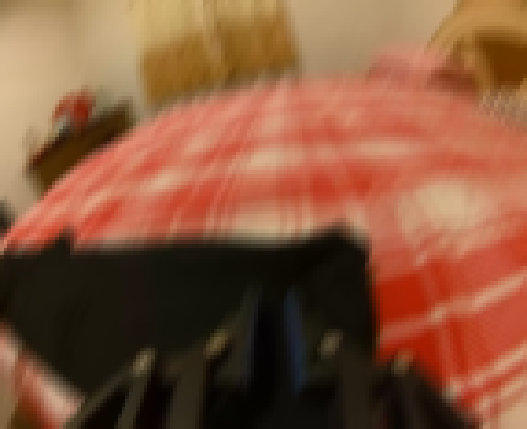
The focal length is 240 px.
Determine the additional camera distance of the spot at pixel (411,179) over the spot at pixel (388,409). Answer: 14.5 cm, approximately.
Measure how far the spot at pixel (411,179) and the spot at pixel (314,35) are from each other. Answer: Estimated: 213.2 cm.
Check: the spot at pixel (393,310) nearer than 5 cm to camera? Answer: No
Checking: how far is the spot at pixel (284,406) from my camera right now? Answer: It's roughly 7.5 cm from the lens.
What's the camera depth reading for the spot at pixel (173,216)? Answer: About 23.2 cm.
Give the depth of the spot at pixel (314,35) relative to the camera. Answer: 163.8 cm or so.
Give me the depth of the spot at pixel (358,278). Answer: The depth is 12.0 cm.
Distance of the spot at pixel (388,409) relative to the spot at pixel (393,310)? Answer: That's roughly 6.6 cm.
